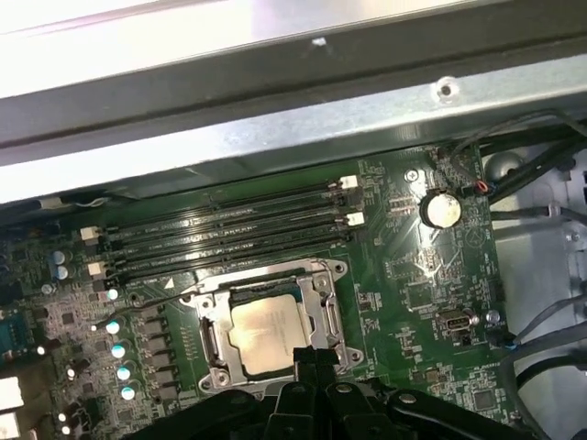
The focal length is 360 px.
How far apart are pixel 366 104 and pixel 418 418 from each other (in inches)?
3.48

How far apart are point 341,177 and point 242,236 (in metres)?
0.069

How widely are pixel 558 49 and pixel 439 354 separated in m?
0.200

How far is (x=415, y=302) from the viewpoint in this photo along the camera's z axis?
0.225 meters

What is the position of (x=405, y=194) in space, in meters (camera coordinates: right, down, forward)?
(0.068, -0.018, 0.220)

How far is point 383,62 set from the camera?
0.067 metres

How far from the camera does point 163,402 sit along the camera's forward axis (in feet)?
0.747

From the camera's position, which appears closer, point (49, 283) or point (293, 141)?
point (293, 141)

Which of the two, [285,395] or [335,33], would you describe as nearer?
[335,33]

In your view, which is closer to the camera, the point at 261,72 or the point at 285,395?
the point at 261,72

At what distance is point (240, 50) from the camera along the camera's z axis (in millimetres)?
67

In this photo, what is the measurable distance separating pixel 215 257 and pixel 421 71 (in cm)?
17.6

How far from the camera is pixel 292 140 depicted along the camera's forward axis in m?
0.069

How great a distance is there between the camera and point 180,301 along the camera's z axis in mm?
224

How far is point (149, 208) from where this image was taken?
0.220 metres

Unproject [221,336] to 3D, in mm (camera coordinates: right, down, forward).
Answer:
(-43, 67, 217)

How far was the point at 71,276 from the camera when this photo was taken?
0.727ft

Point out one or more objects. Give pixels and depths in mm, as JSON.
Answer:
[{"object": "square cpu", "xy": [265, 334], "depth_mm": 216}]
